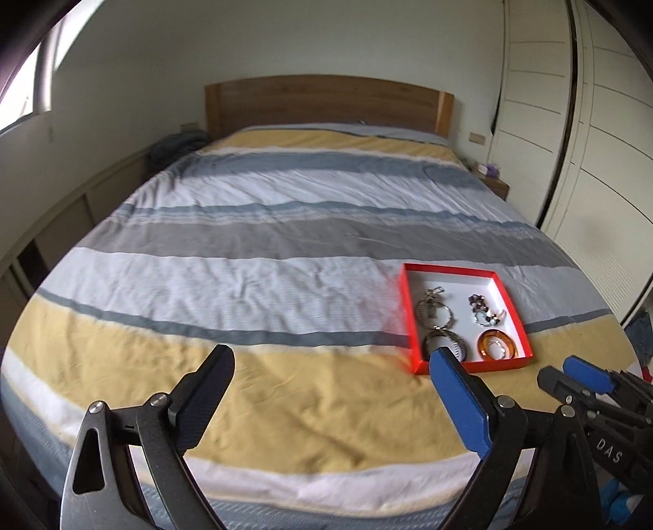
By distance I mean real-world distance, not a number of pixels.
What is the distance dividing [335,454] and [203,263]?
0.423m

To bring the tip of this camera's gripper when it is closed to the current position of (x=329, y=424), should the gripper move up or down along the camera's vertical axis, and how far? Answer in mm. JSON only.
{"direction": "down", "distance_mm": 136}

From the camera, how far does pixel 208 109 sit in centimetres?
141.5

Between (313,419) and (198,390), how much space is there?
227 mm

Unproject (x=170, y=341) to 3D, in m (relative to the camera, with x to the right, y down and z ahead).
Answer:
(-0.249, 0.098, 0.322)

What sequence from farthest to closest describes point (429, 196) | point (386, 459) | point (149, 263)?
1. point (429, 196)
2. point (149, 263)
3. point (386, 459)

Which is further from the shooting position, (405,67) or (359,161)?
(405,67)

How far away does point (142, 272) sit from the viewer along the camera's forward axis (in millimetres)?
429

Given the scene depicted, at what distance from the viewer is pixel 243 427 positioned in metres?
0.244

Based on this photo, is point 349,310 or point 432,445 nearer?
point 432,445

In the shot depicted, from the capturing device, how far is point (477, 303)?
1.365 ft

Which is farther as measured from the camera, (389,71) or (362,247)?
(389,71)

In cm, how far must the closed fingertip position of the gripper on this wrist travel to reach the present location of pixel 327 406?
18.8

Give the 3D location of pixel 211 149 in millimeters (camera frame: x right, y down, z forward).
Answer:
(-726, -770, 1246)

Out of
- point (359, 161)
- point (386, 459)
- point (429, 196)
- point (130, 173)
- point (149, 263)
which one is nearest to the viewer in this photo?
point (386, 459)

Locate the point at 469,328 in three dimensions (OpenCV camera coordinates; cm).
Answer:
(23.6, 8.7, 38.2)

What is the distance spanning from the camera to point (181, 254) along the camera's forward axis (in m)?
0.490

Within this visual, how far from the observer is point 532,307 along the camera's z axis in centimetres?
41.2

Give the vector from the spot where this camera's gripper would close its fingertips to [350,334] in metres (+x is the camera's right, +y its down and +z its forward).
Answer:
(0.027, 0.048, 0.229)

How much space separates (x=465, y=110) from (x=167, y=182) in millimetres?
2133

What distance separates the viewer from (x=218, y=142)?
1.342 meters

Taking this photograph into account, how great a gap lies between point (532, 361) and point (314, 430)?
0.378 meters

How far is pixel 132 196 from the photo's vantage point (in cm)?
69.3

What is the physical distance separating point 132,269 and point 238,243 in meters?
0.264

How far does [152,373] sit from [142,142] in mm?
1916

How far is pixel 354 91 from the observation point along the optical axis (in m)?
1.429

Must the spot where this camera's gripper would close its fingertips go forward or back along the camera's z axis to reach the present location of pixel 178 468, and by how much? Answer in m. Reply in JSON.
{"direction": "back", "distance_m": 0.091}
